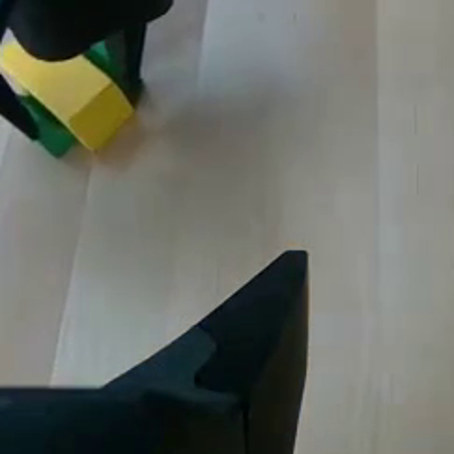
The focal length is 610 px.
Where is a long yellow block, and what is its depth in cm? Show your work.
Position in the image: (71, 86)
Opposite edges: (45, 106), (86, 60)
Size in the image = √((86 − 45)² + (106 − 60)²) = 62 px
Real size ≈ 2.9 cm
Distance from the camera = focal length × real size / size in the image = 610 × 2.9 / 62 = 28.5 cm
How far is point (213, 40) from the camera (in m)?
0.32
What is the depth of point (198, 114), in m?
0.31
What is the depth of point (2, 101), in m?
0.24
